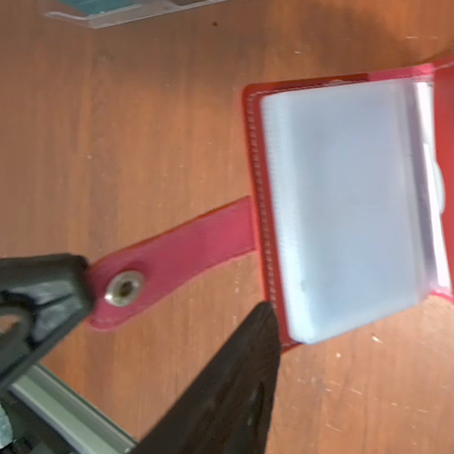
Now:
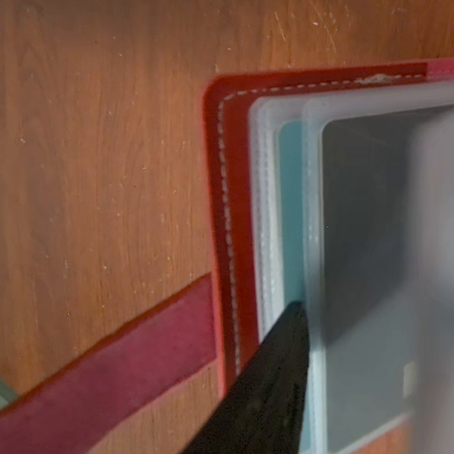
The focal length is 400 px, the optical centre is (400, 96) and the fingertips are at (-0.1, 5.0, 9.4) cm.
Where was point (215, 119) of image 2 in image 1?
[247, 107]
